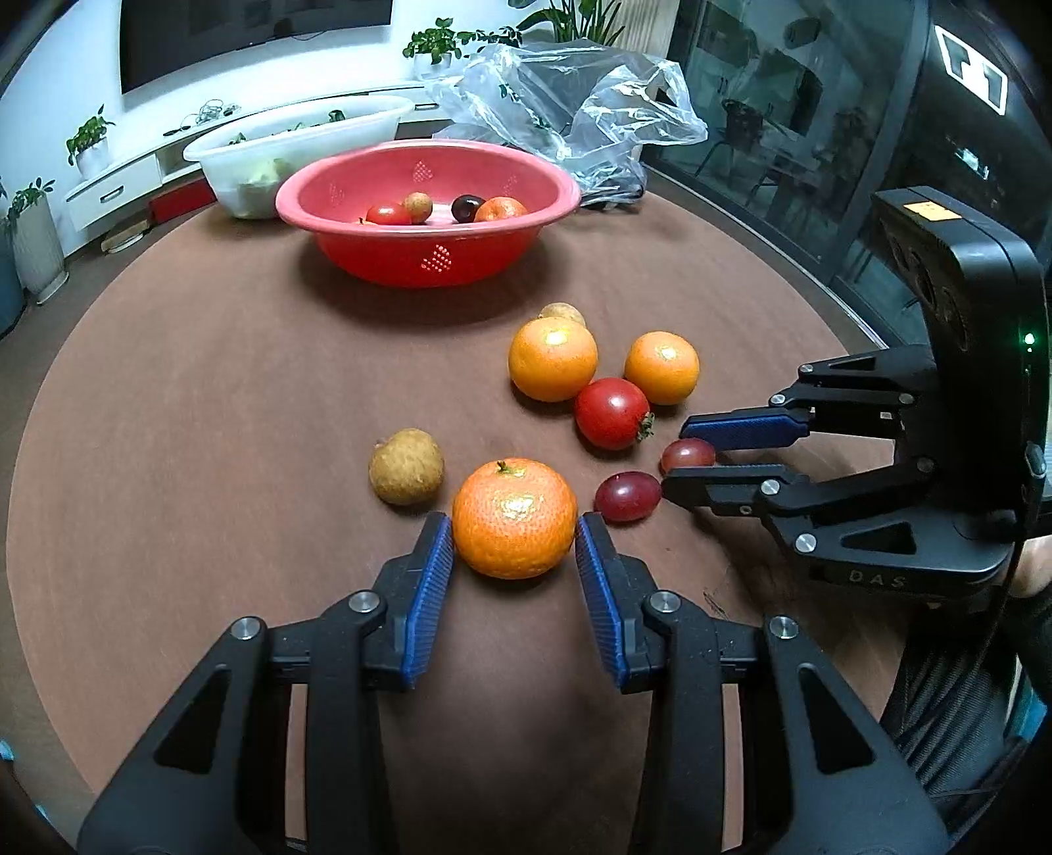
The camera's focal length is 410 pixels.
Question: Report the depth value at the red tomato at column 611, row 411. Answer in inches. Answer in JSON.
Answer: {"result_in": 6.3}

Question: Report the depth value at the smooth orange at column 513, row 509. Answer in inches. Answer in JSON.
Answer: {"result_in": 4.7}

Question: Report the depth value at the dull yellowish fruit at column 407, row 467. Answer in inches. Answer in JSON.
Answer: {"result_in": 5.3}

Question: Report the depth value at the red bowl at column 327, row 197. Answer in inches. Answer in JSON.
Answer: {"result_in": 9.4}

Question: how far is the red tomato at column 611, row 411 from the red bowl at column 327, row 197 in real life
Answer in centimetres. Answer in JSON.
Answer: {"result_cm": 24.7}

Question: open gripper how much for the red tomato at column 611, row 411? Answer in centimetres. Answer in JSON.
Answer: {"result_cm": 3.1}

